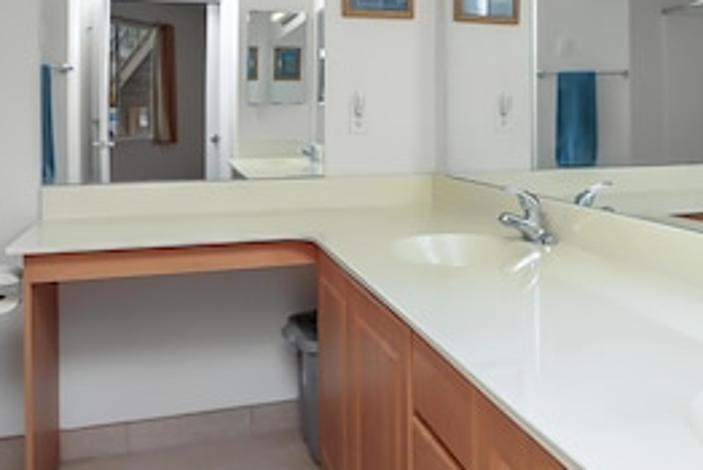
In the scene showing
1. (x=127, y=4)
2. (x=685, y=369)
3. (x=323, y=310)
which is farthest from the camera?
(x=127, y=4)

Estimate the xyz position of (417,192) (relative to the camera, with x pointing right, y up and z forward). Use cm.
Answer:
(26, 17, 274)

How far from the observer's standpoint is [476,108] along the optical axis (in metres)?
2.41

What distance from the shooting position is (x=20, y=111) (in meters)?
2.45

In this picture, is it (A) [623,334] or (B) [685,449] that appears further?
(A) [623,334]

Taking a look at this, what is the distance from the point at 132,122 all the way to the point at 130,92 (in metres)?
0.10

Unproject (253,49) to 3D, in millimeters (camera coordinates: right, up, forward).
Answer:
(-331, 665, 2597)

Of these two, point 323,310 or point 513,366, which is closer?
point 513,366

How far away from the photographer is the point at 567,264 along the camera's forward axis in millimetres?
1660

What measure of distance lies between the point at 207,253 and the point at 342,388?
556 mm

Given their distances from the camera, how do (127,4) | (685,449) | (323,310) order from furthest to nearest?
(127,4) → (323,310) → (685,449)

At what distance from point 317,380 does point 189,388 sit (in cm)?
55

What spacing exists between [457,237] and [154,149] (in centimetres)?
113

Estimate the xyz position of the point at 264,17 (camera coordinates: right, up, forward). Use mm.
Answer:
(-297, 782, 2591)

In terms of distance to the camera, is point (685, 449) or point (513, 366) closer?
point (685, 449)

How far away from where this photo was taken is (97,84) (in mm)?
2511

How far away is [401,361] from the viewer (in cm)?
141

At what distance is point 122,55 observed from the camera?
2.53 metres

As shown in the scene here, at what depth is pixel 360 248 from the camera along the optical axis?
1922mm

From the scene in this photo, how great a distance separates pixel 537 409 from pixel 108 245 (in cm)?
146

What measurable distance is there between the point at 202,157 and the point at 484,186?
99 centimetres

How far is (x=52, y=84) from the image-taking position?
8.04ft

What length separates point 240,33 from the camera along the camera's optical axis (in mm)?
2581
